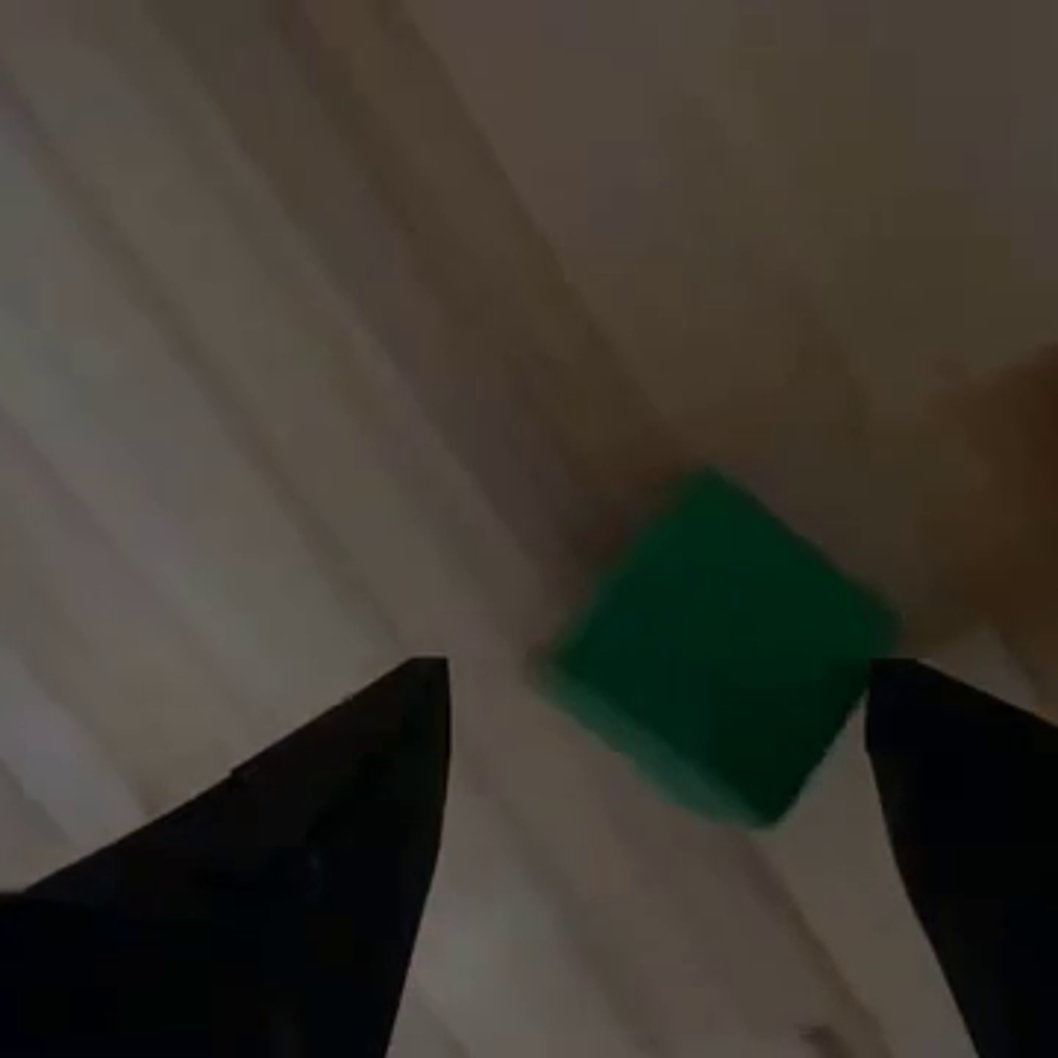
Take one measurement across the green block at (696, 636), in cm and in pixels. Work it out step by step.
Physical span ≈ 3.0 cm
Edge pixels: (614, 571), (831, 742)
Span in the image = √((831 − 614)² + (742 − 571)²) = 276 px
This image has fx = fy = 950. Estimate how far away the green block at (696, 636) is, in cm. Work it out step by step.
Distance = focal length × physical span / span in the image = 950 × 3.0 / 276 = 10.3 cm
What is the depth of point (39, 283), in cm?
13.2
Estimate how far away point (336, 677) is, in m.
0.144
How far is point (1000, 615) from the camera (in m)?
0.108
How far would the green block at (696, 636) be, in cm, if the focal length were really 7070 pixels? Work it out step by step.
Distance = focal length × physical span / span in the image = 7070 × 3.0 / 276 = 76.8 cm
